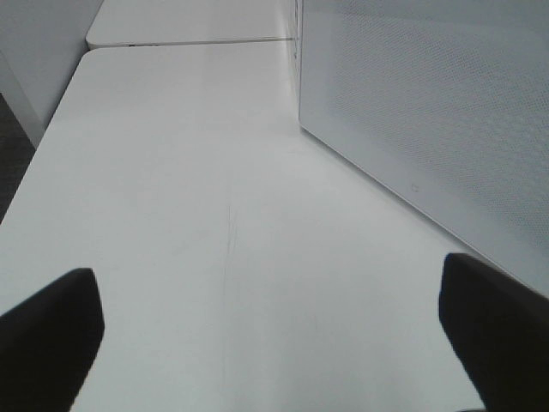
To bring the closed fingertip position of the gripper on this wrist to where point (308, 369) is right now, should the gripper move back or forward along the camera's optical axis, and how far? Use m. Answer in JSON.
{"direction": "forward", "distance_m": 0.233}

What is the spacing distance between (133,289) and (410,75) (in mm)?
324

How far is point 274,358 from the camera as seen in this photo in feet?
1.18

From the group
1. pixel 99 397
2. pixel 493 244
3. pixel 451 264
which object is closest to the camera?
pixel 451 264

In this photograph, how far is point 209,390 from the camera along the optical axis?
34.6 cm

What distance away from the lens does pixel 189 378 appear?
35.3 cm

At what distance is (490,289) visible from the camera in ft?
0.32

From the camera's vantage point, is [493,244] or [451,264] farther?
[493,244]

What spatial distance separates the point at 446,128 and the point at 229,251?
23.7 centimetres

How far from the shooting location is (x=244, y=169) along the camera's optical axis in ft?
1.69

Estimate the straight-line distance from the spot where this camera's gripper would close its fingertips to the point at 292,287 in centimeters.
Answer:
29.1

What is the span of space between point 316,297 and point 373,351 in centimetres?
6.8

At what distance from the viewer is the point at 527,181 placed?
0.33 meters

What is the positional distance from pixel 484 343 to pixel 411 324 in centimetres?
29.5

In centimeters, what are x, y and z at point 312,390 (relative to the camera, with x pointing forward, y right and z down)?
(34.2, 3.2, 16.3)

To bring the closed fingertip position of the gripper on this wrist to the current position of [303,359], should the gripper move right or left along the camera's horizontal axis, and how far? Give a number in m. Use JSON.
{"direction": "right", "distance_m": 0.026}

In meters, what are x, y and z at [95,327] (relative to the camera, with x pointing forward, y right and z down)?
(0.117, -0.048, 0.038)

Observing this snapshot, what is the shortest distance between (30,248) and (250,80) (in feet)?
1.21

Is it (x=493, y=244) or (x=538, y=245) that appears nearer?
(x=538, y=245)

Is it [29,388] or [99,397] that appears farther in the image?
[99,397]

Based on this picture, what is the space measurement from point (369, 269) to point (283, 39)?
45.2cm

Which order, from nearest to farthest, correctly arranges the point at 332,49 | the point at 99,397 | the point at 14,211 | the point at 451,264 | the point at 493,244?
the point at 451,264
the point at 99,397
the point at 493,244
the point at 332,49
the point at 14,211

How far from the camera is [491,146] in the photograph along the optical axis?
1.130 ft

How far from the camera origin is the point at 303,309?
15.33 inches

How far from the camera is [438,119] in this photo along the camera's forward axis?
37.2 centimetres

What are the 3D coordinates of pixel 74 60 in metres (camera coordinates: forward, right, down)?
(0.695, -0.323, -0.206)

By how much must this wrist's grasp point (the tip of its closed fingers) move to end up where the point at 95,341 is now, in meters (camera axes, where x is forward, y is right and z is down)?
(-0.004, -0.048, 0.010)
